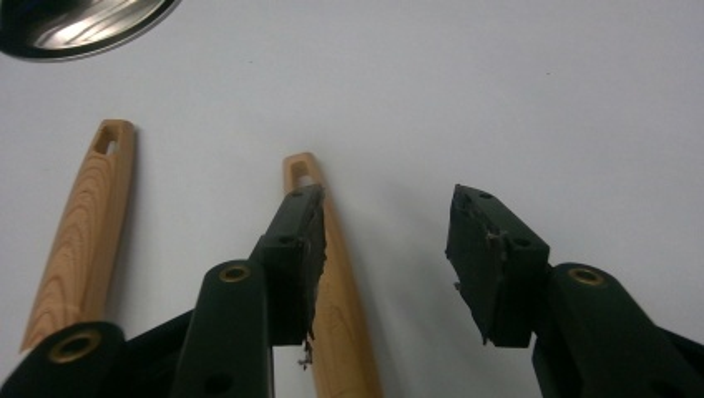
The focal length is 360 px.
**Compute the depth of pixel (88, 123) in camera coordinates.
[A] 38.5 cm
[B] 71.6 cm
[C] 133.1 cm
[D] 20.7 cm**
D

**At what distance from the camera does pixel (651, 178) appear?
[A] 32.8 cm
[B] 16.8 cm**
B

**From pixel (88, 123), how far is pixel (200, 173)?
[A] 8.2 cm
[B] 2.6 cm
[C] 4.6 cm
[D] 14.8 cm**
A

